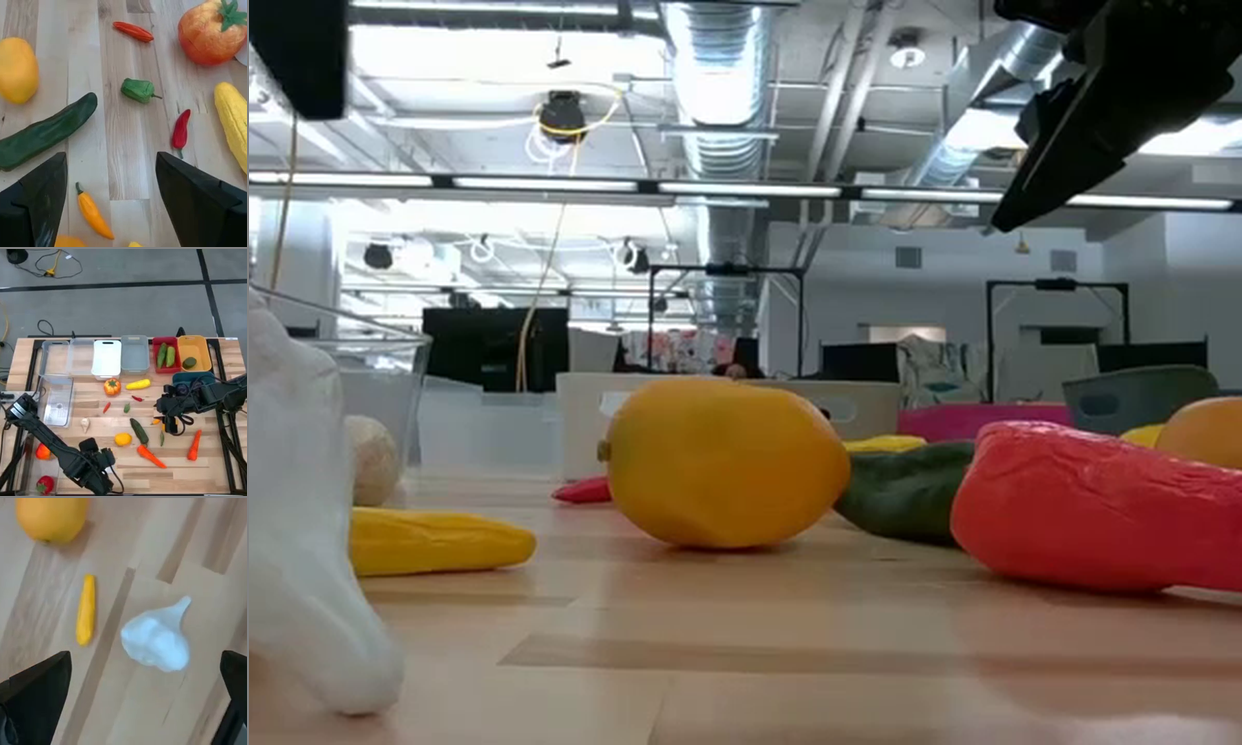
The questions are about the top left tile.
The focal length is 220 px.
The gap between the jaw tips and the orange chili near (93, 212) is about 5 in.
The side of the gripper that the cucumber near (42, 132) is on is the left.
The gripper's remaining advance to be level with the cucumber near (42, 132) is 5 in.
